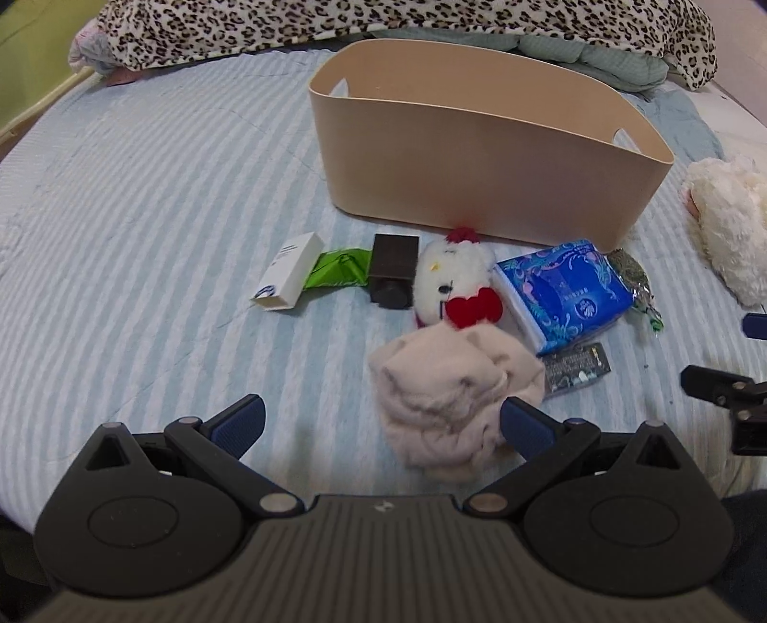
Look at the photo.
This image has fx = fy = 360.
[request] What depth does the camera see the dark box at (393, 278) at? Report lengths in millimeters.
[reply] 230 millimeters
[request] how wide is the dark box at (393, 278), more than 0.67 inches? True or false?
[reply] True
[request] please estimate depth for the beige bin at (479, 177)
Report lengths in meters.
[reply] 0.236 meters
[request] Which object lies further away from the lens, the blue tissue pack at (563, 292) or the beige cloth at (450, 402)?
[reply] The blue tissue pack
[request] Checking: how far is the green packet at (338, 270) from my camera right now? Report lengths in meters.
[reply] 0.248 meters
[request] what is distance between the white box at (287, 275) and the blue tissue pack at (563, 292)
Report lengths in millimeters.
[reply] 185 millimeters
